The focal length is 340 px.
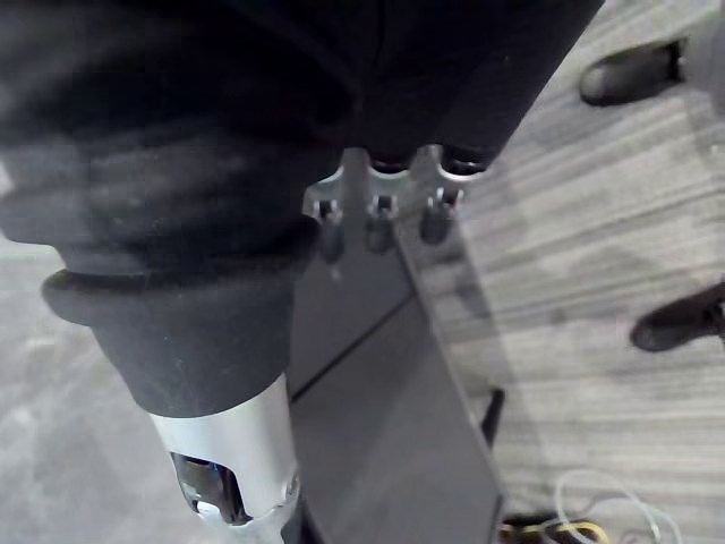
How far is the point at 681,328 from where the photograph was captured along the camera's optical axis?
0.511 m

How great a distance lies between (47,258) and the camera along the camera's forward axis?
7.50 inches

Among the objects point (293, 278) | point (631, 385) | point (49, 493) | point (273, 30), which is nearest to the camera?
point (273, 30)

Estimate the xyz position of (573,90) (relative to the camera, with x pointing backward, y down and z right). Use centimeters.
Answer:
(-49.6, -28.3, 32.4)

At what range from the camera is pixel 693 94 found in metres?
0.430

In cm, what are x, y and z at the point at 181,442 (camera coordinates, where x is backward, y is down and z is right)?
(-6.5, 3.0, -3.2)

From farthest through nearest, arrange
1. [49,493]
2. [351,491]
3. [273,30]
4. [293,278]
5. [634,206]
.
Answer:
[634,206] → [351,491] → [49,493] → [293,278] → [273,30]

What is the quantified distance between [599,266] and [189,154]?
67.4cm

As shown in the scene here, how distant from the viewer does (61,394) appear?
0.603ft

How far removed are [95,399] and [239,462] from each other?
17.7cm

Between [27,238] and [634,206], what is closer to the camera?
[27,238]

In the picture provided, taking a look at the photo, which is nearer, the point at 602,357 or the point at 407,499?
the point at 407,499

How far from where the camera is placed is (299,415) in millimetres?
297

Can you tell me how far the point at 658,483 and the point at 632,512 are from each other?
0.100 m

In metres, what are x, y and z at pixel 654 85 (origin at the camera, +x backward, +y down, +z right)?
(-0.446, -0.264, 0.403)

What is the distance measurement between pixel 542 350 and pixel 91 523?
700 mm

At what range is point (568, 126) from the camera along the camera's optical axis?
51.5 centimetres

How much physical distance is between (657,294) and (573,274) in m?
0.118

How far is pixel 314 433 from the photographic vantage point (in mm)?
304

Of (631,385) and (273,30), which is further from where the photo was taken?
(631,385)

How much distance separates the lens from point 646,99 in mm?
459

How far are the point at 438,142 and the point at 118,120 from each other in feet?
0.235

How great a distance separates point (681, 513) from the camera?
0.631m
